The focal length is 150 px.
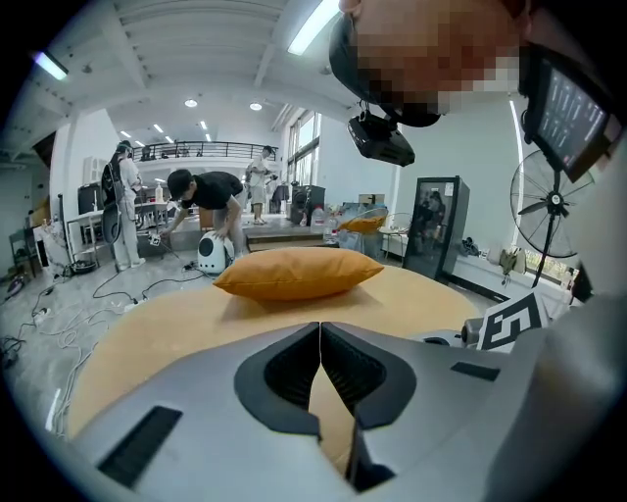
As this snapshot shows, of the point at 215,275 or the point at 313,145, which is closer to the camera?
the point at 215,275

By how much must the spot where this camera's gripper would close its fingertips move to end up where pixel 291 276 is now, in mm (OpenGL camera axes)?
(-56, 2, -179)

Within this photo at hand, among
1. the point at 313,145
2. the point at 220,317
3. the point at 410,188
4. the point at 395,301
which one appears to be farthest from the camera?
the point at 313,145

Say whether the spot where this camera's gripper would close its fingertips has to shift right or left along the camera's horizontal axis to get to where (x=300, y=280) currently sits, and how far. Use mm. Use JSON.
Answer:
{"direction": "left", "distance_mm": 39}

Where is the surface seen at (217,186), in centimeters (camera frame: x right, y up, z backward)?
(-78.6, 51.0, -101.0)

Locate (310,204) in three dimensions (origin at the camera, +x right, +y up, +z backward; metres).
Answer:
(-0.111, 0.884, -2.782)

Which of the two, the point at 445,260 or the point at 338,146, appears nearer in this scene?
the point at 445,260

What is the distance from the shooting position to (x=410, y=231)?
3.842ft

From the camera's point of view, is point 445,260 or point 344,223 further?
point 344,223

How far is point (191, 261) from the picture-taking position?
1.498m

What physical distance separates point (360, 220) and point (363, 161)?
5.309 ft

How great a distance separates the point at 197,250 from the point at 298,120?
598.8 cm

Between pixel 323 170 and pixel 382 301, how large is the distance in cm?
375.2

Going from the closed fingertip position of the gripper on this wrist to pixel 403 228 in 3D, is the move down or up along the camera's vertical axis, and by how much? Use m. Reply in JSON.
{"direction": "up", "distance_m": 0.376}

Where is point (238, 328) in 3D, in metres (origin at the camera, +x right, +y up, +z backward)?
(-0.136, -0.139, -0.225)

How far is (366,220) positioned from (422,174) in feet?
4.192

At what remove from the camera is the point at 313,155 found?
13.823 feet

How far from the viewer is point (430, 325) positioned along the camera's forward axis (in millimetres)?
249

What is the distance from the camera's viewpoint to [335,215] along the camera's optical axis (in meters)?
2.379

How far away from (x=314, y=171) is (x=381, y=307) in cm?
467.5

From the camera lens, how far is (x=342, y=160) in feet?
9.263

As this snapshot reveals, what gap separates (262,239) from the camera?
208.5 cm

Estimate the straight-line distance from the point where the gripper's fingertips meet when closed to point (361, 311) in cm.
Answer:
22.4

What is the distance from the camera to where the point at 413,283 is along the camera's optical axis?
442 millimetres

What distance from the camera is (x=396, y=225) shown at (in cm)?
214.9

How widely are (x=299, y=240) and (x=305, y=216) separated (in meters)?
0.695

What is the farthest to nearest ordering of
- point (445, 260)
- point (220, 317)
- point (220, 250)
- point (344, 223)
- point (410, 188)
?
1. point (410, 188)
2. point (344, 223)
3. point (220, 250)
4. point (445, 260)
5. point (220, 317)
